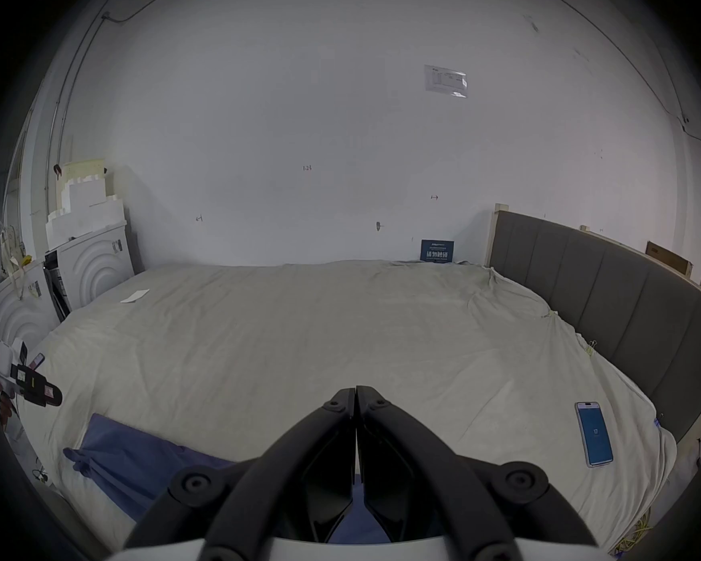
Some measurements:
In this image, which is closer: point (x=204, y=321) or point (x=509, y=456)?

point (x=509, y=456)

Which of point (x=264, y=205) and point (x=164, y=319) is at the front, depth-wise?

point (x=164, y=319)

Camera distance of point (x=162, y=322), in cm? Leave out the unit.

54.9

Compared with point (x=460, y=337), is point (x=456, y=152) farther from the camera?

Yes.

Please determine how far apart point (x=164, y=319) and point (x=204, y=321) are. Give it in cm. Leave out the unit.

16.7

